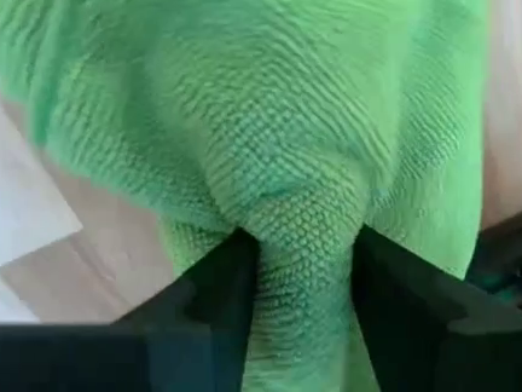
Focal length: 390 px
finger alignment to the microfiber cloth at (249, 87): 2 cm left / 4 cm up.
